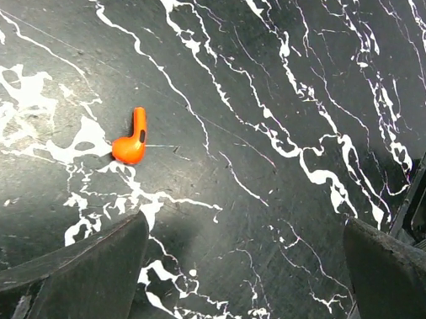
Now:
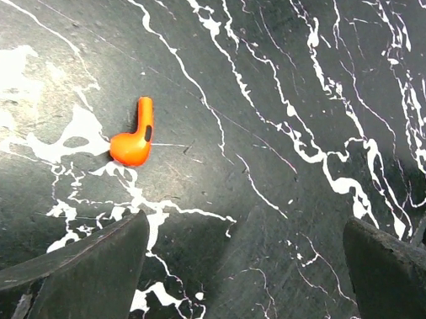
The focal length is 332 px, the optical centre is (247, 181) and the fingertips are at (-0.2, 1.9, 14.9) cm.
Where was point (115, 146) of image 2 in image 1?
[116, 148]
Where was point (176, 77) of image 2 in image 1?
[164, 89]
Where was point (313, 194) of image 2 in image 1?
[292, 184]
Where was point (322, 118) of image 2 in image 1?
[296, 118]
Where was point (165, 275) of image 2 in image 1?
[162, 254]
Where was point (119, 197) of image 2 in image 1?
[122, 190]
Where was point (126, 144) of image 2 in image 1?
[125, 146]
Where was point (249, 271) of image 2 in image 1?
[236, 252]
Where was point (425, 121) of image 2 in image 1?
[398, 117]
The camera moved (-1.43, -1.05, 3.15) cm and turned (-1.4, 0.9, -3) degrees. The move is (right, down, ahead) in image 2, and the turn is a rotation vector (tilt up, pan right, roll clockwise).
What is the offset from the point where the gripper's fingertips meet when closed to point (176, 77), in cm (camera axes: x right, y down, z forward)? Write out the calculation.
Match in image 1: (164, 89)
Lens distortion: small
Corrected for the turn = (164, 89) rotated by (1.4, -0.9, 3) degrees = (163, 75)
Disparity in x = 163 - 176 = -13 px
Pixels from centre = 163 - 247 = -84 px
Depth = (focal length · move right - pixels from centre · move ahead) / disparity = (332 · (-1.43) - (-84) · 3.15) / (-13) = (-474.76 - (-264.6)) / (-13) = -210.16 / (-13) = 16.2 cm
Right of the camera = (x - centre x) · depth / focal length = (176 - 247) · 16.2 / 332 = -3.5 cm
Down from the camera = (y - centre y) · depth / focal length = (77 - 181) · 16.2 / 332 = -5.1 cm
From the fingertips = (right, down, depth) - fingertips = (-3.5, -5.1, 16.2) - (-0.2, 1.9, 14.9) = (-3.3, -7.0, 1.3) cm
Between the fingers? no
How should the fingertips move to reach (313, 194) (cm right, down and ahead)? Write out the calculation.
Match in image 1: (292, 184)
Lens distortion: small
Corrected for the turn = (292, 184) rotated by (1.4, -0.9, 3) degrees = (287, 178)
Disparity in x = 287 - 313 = -26 px
Pixels from centre = 287 - 247 = 40 px
Depth = (focal length · move right - pixels from centre · move ahead) / disparity = (332 · (-1.43) - 40 · 3.15) / (-26) = (-474.76 - 126) / (-26) = -600.76 / (-26) = 23.1 cm
Right of the camera = (x - centre x) · depth / focal length = (313 - 247) · 23.1 / 332 = 4.6 cm
Down from the camera = (y - centre y) · depth / focal length = (194 - 181) · 23.1 / 332 = 0.9 cm
From the fingertips = (right, down, depth) - fingertips = (4.6, 0.9, 23.1) - (-0.2, 1.9, 14.9) = (4.8, -1.0, 8.2) cm
Between the fingers? no
